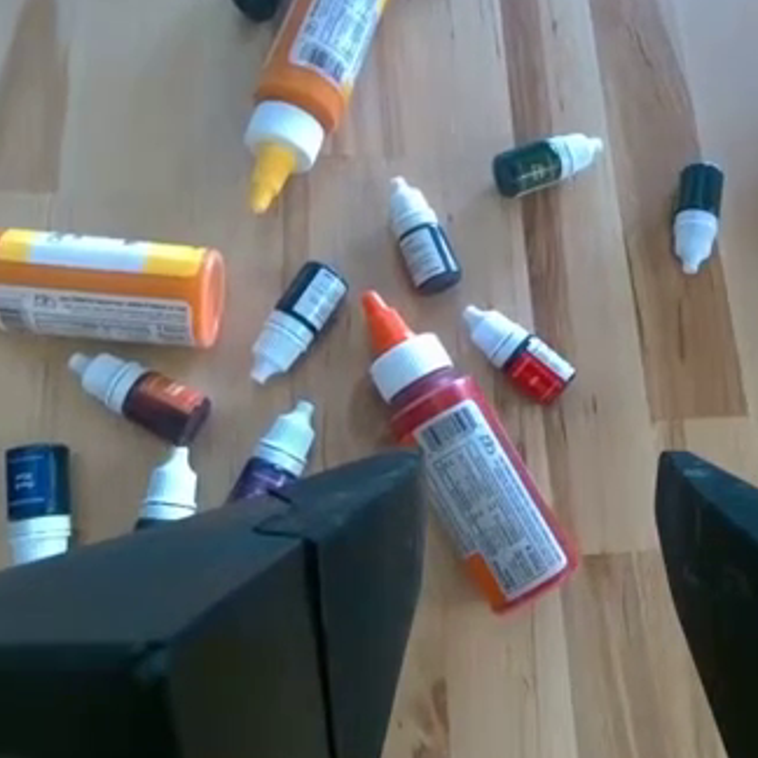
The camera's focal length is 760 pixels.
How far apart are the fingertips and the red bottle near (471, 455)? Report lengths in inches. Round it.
roughly 6 inches
